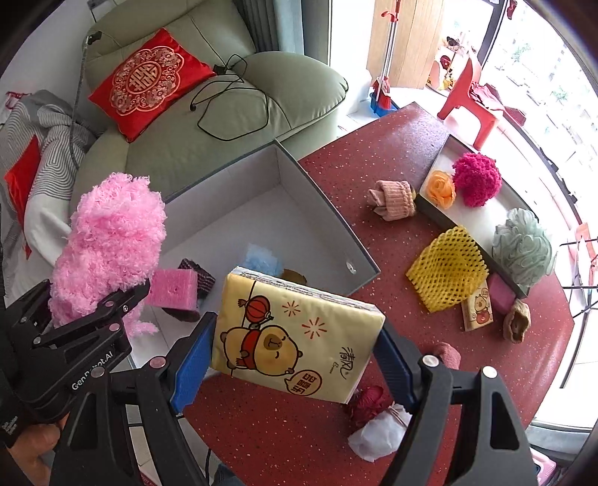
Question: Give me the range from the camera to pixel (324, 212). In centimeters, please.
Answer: about 26.0 centimeters

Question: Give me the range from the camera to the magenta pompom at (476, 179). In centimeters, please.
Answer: about 28.1 centimeters

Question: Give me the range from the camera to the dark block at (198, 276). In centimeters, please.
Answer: about 27.1 centimeters

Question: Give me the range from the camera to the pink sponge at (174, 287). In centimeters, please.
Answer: about 24.1 centimeters

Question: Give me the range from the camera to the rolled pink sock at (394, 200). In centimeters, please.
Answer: about 29.1 centimeters

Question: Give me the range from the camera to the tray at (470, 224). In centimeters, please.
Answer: about 31.5 centimeters

